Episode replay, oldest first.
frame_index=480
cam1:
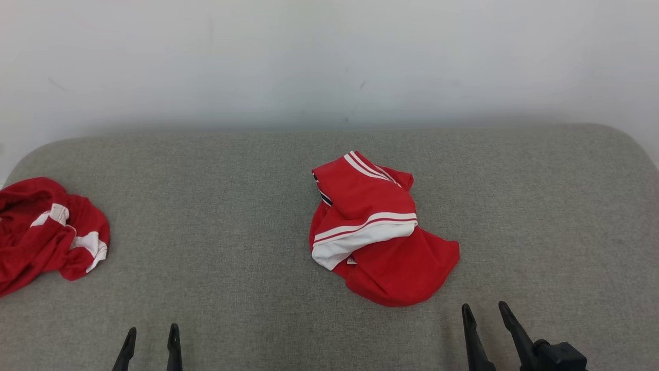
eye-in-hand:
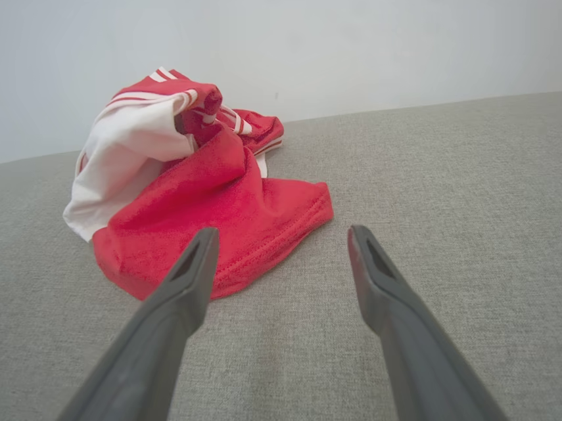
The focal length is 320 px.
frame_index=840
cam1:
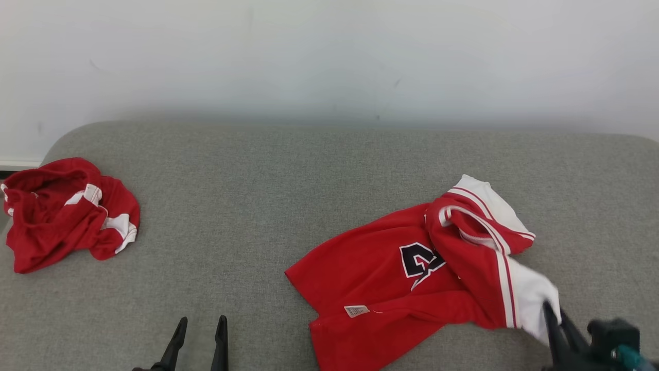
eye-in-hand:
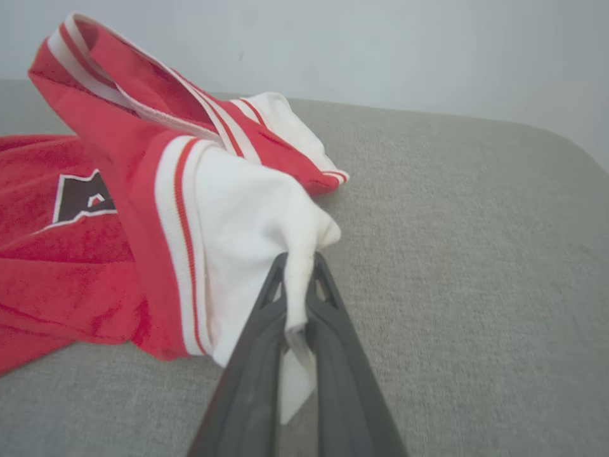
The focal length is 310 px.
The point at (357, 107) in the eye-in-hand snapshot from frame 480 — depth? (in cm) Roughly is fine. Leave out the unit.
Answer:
59
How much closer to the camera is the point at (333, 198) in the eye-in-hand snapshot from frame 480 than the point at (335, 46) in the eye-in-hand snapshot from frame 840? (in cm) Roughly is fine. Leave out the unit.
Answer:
25
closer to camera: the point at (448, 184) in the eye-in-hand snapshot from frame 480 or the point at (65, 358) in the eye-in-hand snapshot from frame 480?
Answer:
point at (65, 358) in the eye-in-hand snapshot from frame 480
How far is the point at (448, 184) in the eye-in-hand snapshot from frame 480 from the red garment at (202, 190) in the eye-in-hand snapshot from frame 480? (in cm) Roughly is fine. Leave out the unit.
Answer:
19
